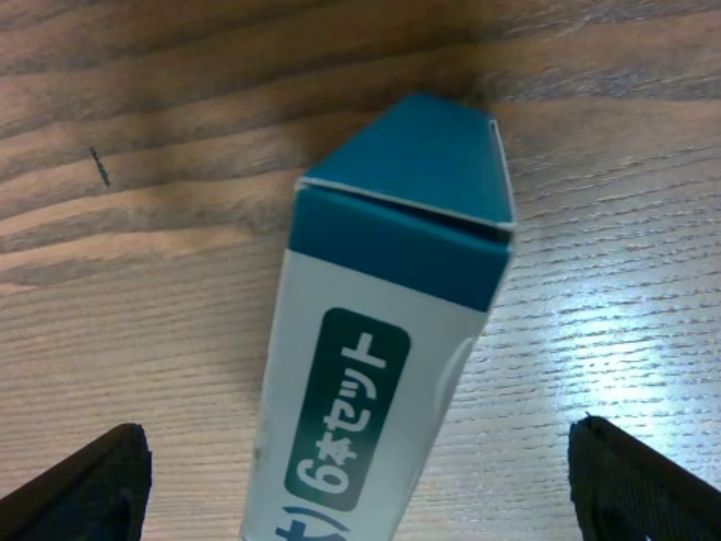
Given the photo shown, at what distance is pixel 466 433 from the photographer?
154mm

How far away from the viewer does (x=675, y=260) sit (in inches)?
4.70

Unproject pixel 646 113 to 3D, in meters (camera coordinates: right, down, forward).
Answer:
(0.064, -0.035, 0.106)

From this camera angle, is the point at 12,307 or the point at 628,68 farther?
the point at 12,307

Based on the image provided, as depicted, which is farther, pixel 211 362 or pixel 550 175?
pixel 211 362

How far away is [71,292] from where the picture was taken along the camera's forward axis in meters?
0.15

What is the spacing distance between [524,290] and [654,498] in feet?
0.22

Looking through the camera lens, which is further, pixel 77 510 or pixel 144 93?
pixel 144 93

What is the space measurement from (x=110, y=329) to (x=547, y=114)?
5.58 inches

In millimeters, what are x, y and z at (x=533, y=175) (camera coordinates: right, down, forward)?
(42, -23, 116)

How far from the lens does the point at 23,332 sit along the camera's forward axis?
16.3 centimetres

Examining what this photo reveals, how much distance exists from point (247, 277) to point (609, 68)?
0.10 metres

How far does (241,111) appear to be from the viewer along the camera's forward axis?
0.392ft

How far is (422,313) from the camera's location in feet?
0.15

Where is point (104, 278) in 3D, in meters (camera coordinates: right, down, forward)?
(-0.077, 0.002, 0.148)

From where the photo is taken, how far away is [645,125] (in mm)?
107

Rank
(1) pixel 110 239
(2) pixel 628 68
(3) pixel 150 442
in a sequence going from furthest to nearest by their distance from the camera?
(3) pixel 150 442 > (1) pixel 110 239 > (2) pixel 628 68

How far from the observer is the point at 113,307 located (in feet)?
0.50

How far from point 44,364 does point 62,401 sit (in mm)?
16

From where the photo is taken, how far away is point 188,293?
0.15m

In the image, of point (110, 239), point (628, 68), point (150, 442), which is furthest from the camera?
point (150, 442)
